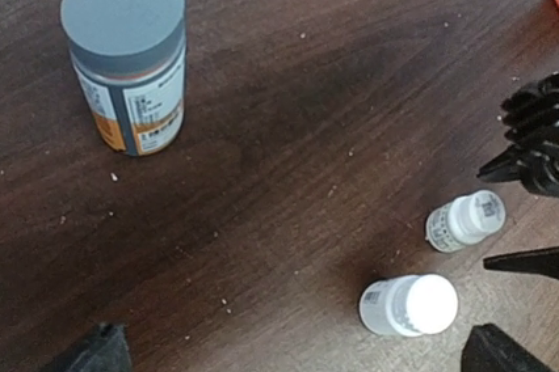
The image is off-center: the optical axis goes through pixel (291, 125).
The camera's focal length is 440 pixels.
**How is the small white bottle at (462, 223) positioned relative to the gripper's fingertips? Answer with x, y, z in mm, where the camera axes are x right, y down, z forward.**
(95, 2, 140)

